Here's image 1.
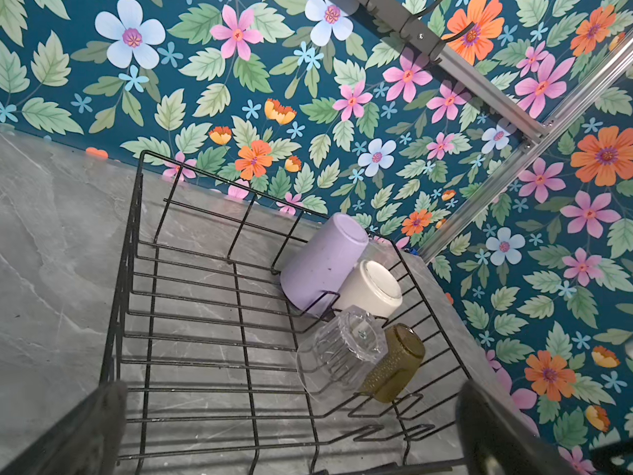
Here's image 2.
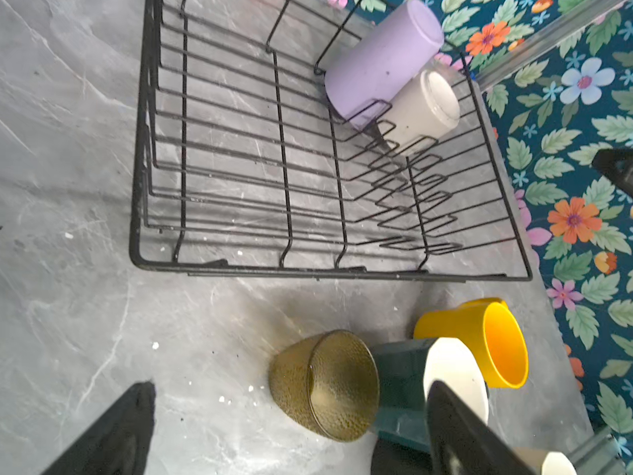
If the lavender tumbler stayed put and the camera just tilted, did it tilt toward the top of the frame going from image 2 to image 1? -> yes
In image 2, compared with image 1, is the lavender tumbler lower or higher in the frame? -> higher
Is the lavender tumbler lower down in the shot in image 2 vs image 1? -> no
